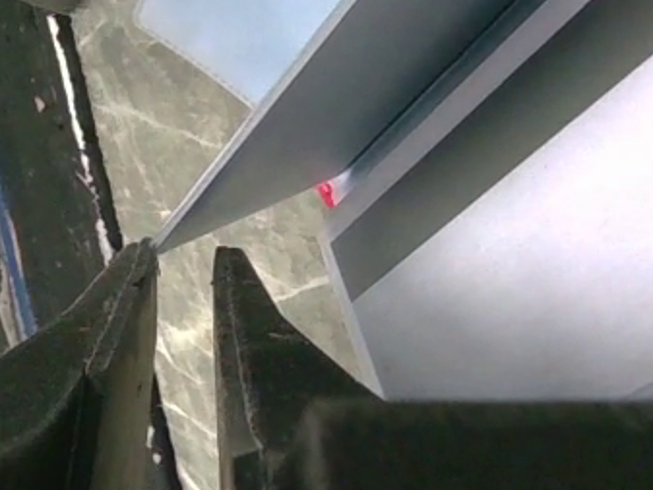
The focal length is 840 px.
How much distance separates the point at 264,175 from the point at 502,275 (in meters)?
0.043

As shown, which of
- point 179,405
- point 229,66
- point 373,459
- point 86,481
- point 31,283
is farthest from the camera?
point 31,283

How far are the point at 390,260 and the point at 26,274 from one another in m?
0.180

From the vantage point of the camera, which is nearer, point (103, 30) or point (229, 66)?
point (229, 66)

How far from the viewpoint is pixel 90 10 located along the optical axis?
228 millimetres

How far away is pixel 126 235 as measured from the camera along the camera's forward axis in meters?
0.244

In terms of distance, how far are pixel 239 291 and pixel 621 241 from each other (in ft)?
0.176

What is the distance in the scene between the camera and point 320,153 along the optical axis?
155 mm

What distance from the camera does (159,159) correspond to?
0.225 metres

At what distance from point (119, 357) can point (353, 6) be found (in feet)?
0.178

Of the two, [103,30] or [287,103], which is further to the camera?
[103,30]

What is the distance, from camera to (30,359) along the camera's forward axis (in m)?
0.089

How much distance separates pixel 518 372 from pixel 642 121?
0.044 meters

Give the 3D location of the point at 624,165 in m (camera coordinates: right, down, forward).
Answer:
(0.041, -0.011, 0.121)

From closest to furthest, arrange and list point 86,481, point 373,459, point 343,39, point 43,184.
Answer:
point 373,459
point 86,481
point 343,39
point 43,184

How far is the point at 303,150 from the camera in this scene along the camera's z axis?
0.147 m

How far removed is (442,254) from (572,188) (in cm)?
2.7

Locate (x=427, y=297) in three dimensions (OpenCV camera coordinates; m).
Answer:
(0.017, 0.009, 0.150)

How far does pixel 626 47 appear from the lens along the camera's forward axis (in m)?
0.118

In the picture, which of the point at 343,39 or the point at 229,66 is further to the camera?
the point at 229,66

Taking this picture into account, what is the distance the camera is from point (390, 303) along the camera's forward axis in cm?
15.7

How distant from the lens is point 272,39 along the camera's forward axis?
168 millimetres

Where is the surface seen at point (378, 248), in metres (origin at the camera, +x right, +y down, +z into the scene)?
(0.009, 0.000, 0.158)
